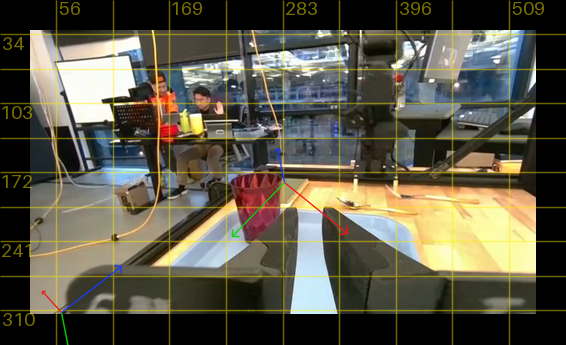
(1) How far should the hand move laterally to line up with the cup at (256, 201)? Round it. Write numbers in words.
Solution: Left: six centimetres
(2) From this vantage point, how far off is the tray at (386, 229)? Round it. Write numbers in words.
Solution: Forty-seven centimetres
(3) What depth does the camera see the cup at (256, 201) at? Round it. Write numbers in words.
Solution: Forty-three centimetres
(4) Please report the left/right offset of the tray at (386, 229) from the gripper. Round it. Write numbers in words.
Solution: Right: seventeen centimetres
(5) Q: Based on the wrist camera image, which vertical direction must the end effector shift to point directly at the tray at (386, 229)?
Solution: Down
